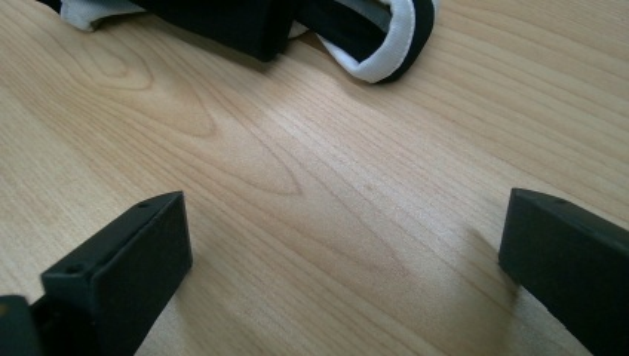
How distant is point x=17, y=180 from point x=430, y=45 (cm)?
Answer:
~16.5 cm
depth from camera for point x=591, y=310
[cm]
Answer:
6.1 cm, roughly.
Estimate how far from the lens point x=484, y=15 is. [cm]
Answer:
It's 14.7 cm away.
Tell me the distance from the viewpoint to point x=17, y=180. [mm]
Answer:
Point x=17, y=180 sits about 109 mm away.
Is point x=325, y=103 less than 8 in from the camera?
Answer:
Yes.
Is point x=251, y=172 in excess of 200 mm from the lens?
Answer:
No.
